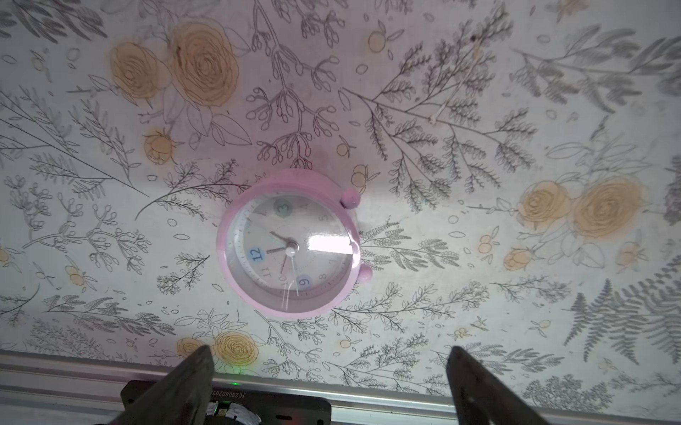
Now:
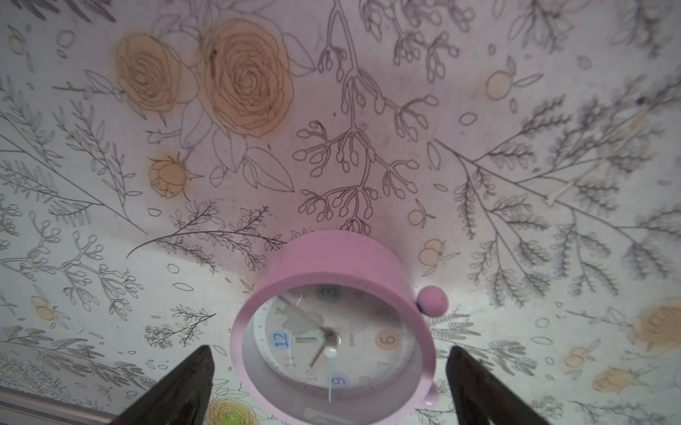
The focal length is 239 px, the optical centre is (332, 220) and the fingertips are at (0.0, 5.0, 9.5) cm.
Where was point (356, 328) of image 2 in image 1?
[307, 235]
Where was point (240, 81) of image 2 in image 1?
[200, 67]
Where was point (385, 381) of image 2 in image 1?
[337, 276]
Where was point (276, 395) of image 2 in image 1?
[261, 299]
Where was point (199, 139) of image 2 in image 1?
[177, 114]
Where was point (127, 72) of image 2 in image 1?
[119, 72]
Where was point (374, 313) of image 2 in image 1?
[317, 219]
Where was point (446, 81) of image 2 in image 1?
[341, 44]
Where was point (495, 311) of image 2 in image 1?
[416, 215]
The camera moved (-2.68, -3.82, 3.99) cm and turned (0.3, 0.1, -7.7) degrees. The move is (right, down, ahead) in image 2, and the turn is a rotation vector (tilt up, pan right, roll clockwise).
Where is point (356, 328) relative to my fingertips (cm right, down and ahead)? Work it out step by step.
Match in image 1: (307, 235)
Lens distortion: small
Corrected for the turn = (307, 235) rotated by (-0.3, -0.1, 7.7) degrees = (305, 233)
Shift in y = 233 − 328 = -95 px
Pixels from centre = 233 − 220 = 13 px
Depth = (focal length × move down − pixels from centre × move ahead) ÷ shift = (239 × (-3.82) − 13 × 3.99) ÷ (-95) = (-912.98 − 51.87) ÷ (-95) = -964.85 ÷ (-95) = 10.2 cm
Right of the camera ≈ 1.0 cm
Down from the camera ≈ 4.3 cm
From the fingertips = (right, down, depth) − fingertips = (1.0, 4.3, 10.2) − (0.0, 5.0, 9.5) = (1.0, -0.7, 0.7) cm
Is that point where the fingertips would close? maybe
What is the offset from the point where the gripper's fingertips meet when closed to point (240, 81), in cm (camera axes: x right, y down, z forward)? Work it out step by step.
Match in image 1: (200, 67)
Lens distortion: small, but non-square pixels can throw off triangulation
Estimated depth ≈ 9.7 cm
Right of the camera ≈ -3.7 cm
Down from the camera ≈ -5.3 cm
From the fingertips = (right, down, depth) − fingertips = (-3.7, -5.3, 9.7) − (0.0, 5.0, 9.5) = (-3.7, -10.3, 0.2) cm
Is that point where the fingertips would close? no
